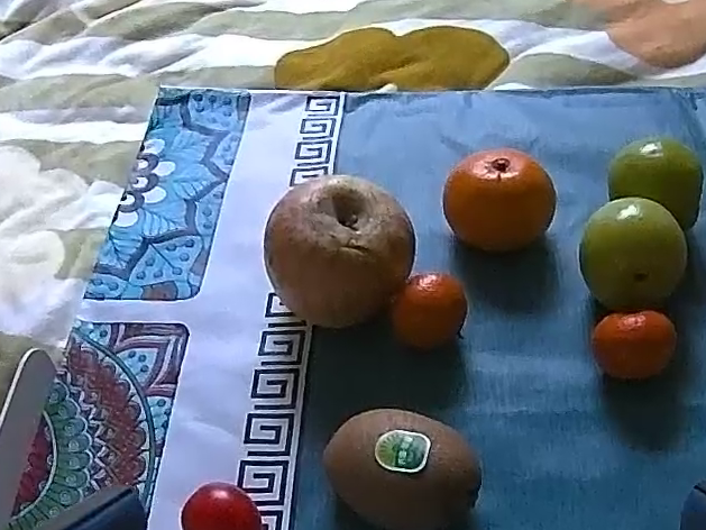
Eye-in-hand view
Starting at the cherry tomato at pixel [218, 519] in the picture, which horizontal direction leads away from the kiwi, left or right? left
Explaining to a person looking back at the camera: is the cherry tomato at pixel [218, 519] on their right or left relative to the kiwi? right
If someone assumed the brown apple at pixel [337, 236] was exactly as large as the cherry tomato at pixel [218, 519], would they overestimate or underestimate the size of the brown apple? underestimate
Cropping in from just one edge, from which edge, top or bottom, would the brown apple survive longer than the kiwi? bottom
